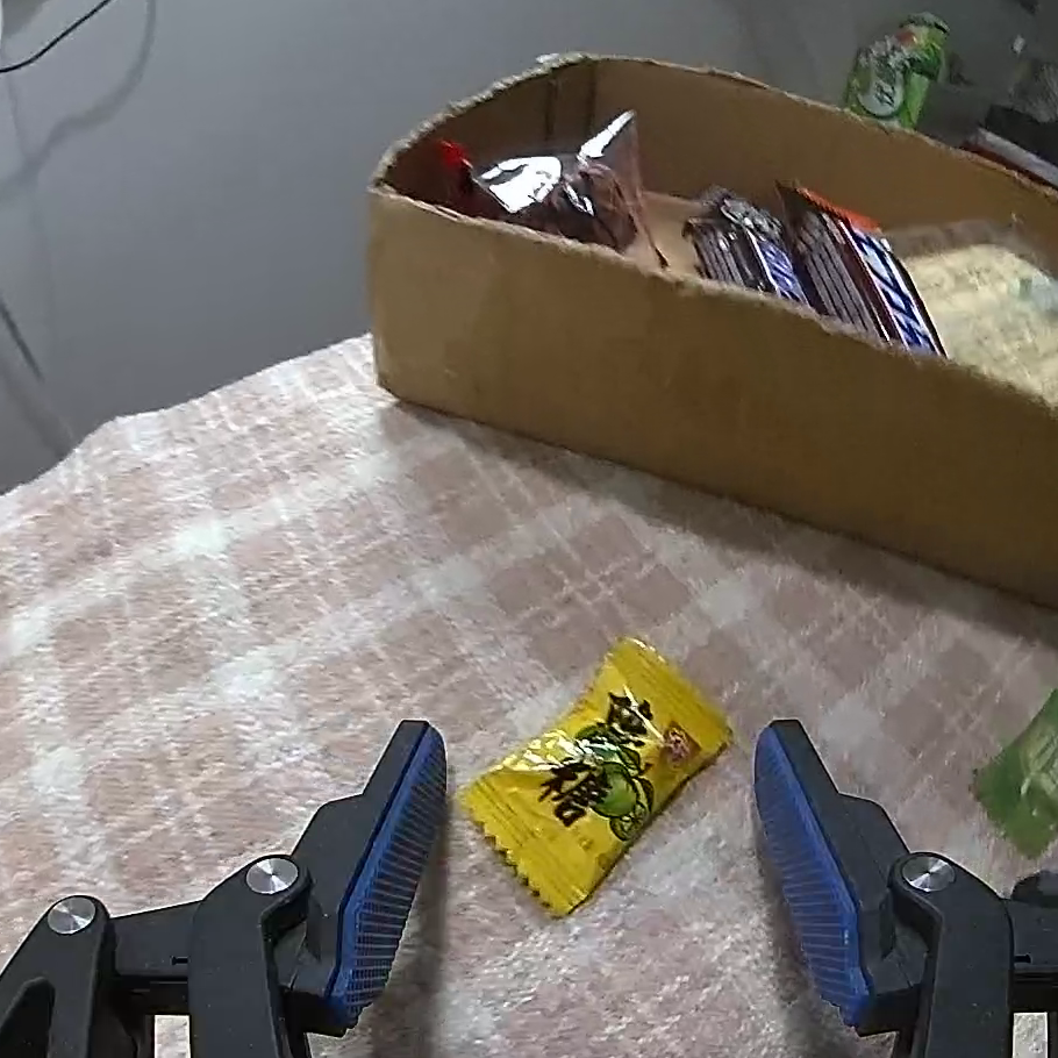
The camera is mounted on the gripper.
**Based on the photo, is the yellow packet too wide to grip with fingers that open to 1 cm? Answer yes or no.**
Yes

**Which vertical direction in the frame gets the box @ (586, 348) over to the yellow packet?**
down

